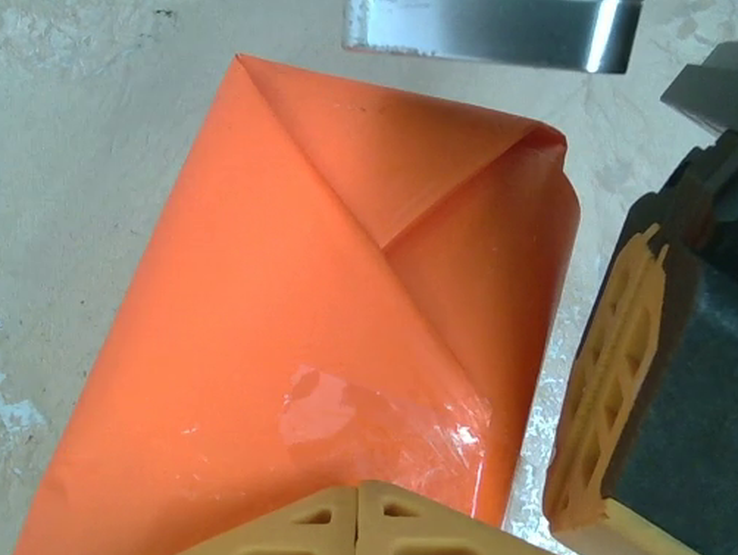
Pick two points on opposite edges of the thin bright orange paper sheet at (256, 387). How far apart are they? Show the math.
True size ~ 7.9 cm
Edge pixels: (110, 331), (509, 486)
Apparent size = sqrt((509 - 110)**2 + (486 - 331)**2) = 428 px
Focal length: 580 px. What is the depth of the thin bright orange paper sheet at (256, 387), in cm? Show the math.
Depth = focal length * true size / apparent size = 580 * 7.9 / 428 = 10.7 cm
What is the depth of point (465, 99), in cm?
30.7
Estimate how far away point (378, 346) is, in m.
0.101
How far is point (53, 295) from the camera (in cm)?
25.4
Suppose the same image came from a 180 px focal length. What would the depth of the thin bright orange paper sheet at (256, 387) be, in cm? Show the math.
Depth = focal length * true size / apparent size = 180 * 7.9 / 428 = 3.3 cm
